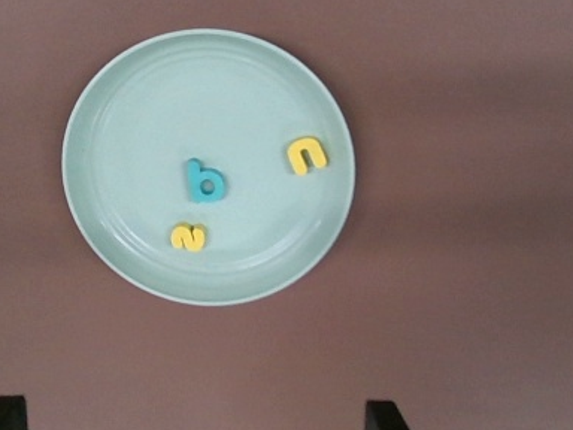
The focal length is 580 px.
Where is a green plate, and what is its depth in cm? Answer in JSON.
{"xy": [191, 106], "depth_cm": 39.6}
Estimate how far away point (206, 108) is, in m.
0.396
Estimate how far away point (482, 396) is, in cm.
48.0
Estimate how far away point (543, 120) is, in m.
0.392
